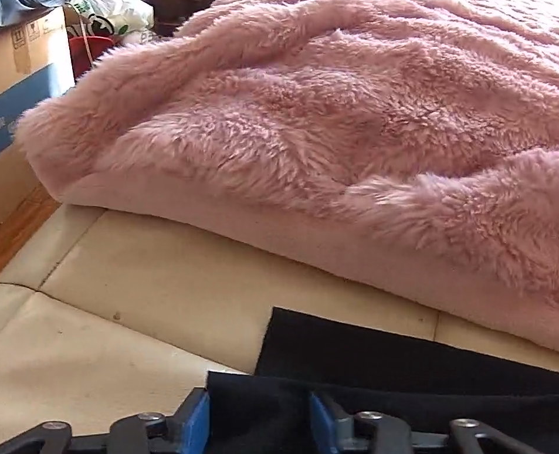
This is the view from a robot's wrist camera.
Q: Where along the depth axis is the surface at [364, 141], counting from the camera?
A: Roughly 22.5 cm from the viewpoint.
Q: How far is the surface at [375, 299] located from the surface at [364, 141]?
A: They're about 8.3 cm apart.
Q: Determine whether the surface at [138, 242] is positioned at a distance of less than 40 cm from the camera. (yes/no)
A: Yes.
